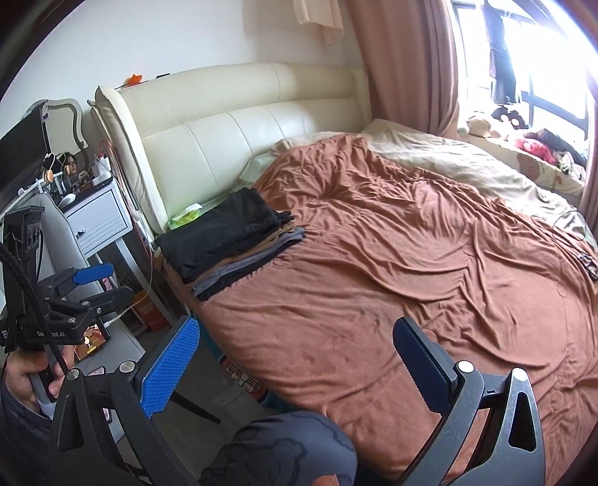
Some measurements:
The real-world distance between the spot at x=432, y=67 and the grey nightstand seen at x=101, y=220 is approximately one hundred ninety-four centimetres.
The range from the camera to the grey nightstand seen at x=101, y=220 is sixty-five centimetres.
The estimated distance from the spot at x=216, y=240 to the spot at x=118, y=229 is forty-four centimetres.
